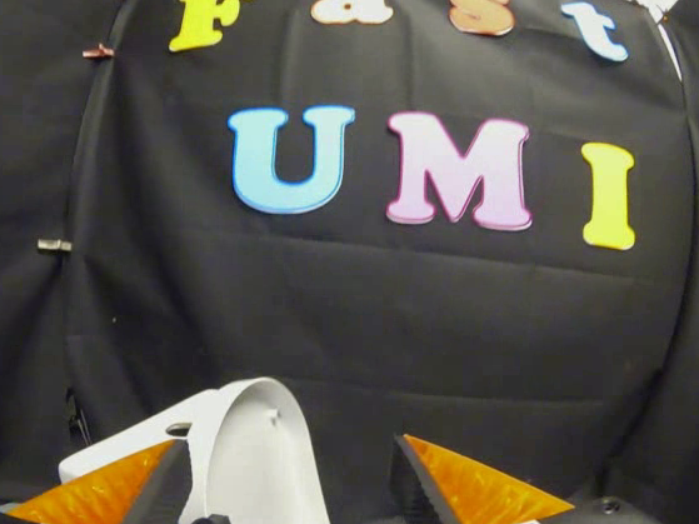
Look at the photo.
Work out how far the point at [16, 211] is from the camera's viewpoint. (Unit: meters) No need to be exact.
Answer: 0.80 m.
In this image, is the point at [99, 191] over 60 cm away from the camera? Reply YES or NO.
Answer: YES.
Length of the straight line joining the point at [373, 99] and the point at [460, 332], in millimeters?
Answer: 670 mm.
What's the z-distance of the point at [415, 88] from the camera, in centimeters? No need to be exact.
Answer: 95 cm.
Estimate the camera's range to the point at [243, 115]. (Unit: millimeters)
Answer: 981 mm.
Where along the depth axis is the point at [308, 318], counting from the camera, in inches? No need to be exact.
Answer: 36 in.
